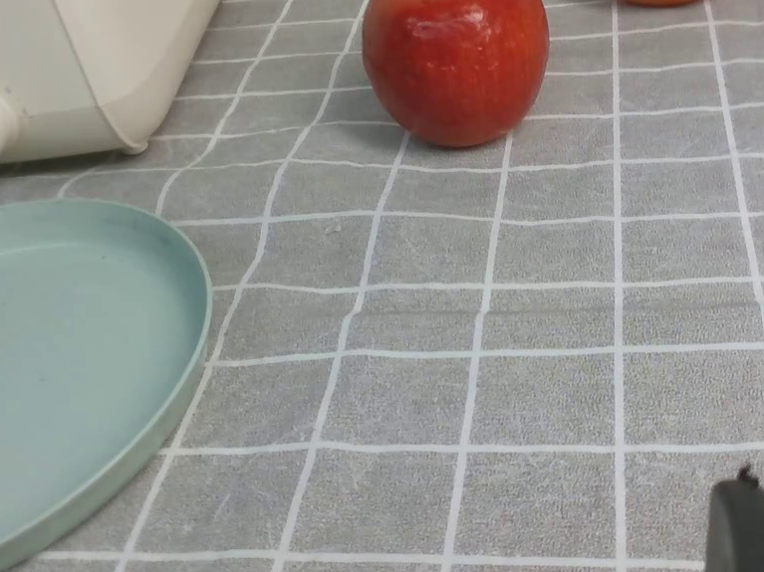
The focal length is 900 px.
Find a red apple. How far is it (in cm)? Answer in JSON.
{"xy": [452, 18], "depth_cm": 35.8}
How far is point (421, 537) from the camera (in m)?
0.256
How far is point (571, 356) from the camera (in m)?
0.300
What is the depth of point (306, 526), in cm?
26.4
